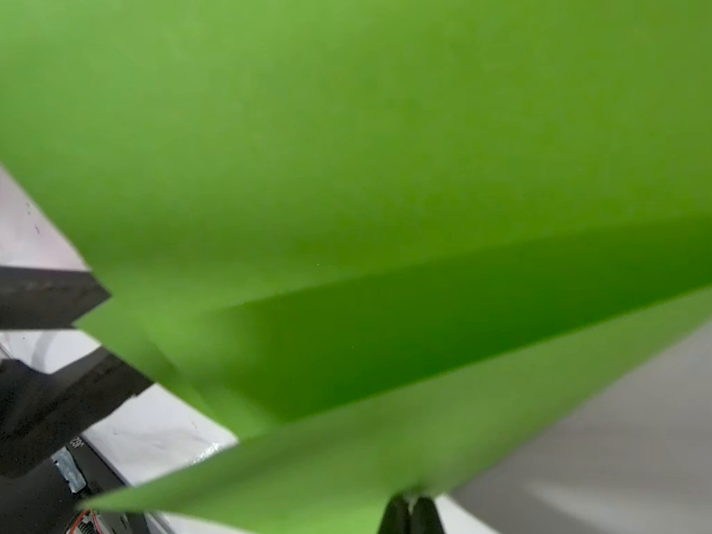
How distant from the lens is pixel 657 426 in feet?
0.205

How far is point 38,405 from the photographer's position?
0.121m

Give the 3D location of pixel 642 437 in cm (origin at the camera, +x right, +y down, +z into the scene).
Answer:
(4.3, 2.4, 6.5)

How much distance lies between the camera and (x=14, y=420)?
0.389ft

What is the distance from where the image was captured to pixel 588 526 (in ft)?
0.254

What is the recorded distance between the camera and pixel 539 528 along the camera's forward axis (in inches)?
3.37

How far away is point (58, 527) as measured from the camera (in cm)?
35.5

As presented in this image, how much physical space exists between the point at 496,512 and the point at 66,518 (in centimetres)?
37.4

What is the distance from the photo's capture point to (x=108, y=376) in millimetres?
106

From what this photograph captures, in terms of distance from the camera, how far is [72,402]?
0.368ft

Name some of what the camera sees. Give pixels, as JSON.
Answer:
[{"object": "paper", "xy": [405, 82]}]

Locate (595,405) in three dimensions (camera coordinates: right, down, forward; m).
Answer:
(0.037, 0.020, 0.068)
